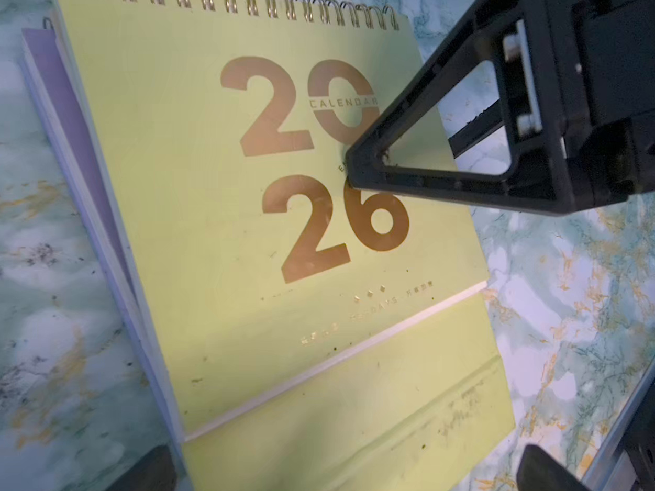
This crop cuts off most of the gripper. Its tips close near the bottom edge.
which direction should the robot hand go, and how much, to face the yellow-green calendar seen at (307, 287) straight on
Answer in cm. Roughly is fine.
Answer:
Adjust 1 cm to the left and 2 cm up.
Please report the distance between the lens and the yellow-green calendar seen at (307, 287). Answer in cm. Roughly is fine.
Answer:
Somewhere near 13 cm.
